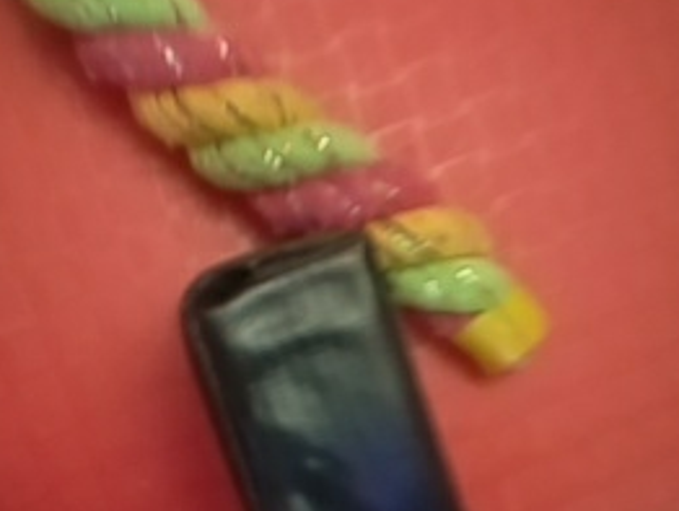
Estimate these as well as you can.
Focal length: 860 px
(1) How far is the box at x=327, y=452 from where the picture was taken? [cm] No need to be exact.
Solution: 10 cm.
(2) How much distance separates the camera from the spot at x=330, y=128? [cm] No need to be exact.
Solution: 12 cm.
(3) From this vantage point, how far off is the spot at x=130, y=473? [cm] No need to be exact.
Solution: 13 cm.
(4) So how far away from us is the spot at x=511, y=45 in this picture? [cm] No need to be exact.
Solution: 14 cm.
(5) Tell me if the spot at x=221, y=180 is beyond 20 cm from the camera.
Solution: No.
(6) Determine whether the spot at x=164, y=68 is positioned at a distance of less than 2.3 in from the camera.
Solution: No.
